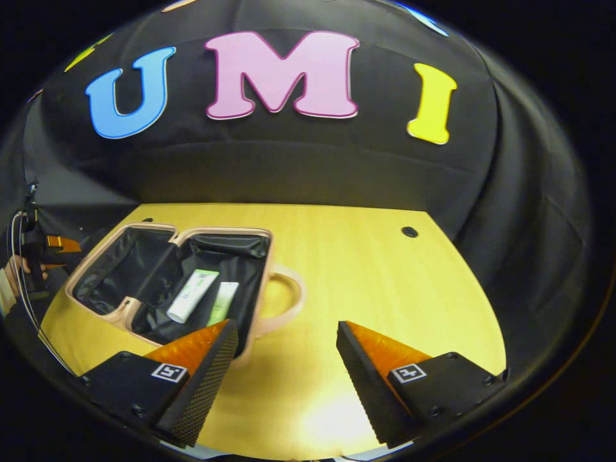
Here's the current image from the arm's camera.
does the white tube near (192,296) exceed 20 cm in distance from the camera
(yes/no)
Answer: Yes
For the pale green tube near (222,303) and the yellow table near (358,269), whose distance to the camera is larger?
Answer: The yellow table
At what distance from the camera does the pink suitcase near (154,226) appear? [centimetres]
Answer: About 42 cm
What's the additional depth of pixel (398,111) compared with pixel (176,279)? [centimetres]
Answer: About 6 cm
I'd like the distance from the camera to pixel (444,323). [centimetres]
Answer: About 31 cm
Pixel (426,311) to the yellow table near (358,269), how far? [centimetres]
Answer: About 19 cm
